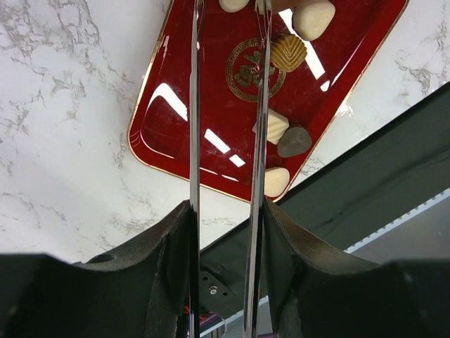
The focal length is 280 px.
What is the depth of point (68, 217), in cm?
30.8
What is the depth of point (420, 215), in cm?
33.8
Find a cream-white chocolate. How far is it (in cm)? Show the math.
Location: (277, 176)
Edge pixels: (277, 167), (277, 196)
Size in pixels = 196 − 167 = 29 px
Real size ≈ 3.1 cm
Distance from the camera = focal length × real size / size in pixels = 280 × 3.1 / 29 = 29.9 cm
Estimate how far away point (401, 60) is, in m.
0.254
